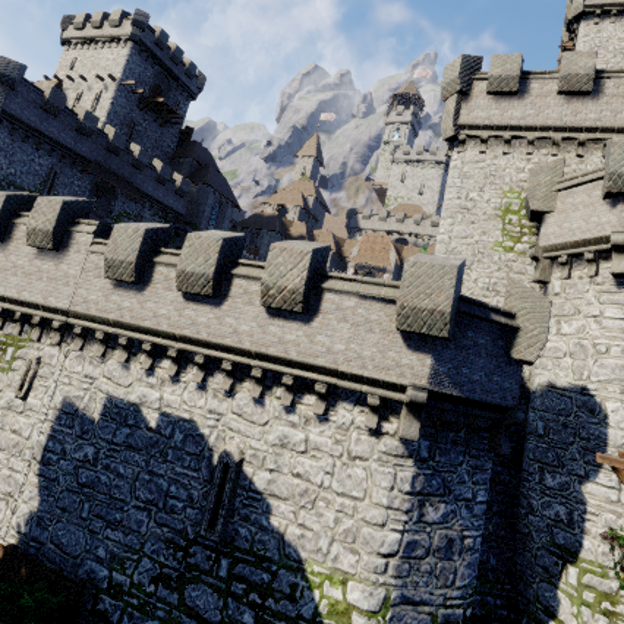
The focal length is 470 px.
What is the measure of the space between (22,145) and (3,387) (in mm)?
23977

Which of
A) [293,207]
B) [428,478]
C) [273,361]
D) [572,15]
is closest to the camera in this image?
[428,478]

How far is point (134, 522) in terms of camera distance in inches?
582

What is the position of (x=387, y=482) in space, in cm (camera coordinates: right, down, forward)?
(195, 423, 1218)

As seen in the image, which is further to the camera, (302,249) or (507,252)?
(507,252)

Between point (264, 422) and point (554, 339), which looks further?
point (554, 339)

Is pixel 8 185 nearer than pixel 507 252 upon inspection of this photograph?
No

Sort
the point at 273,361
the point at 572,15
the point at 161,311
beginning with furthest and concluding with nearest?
the point at 572,15 > the point at 161,311 > the point at 273,361

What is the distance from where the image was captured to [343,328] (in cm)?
1280

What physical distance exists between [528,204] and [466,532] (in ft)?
38.3

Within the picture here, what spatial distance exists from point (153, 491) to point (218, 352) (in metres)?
4.45

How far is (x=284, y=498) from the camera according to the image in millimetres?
13135

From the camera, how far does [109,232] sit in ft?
57.4

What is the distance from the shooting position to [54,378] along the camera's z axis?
16960 mm

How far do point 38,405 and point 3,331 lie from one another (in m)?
3.49

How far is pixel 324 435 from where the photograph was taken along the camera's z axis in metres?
13.0

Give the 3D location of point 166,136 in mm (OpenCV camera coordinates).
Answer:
(-16558, -20214, 53326)

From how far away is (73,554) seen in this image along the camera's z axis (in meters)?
15.4

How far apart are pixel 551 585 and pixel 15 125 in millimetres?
39572

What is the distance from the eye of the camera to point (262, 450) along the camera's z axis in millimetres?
13626

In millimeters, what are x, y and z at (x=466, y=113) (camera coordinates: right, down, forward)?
(7167, -9188, 20350)

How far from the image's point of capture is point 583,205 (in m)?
15.5

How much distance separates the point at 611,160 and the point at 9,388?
2183 centimetres
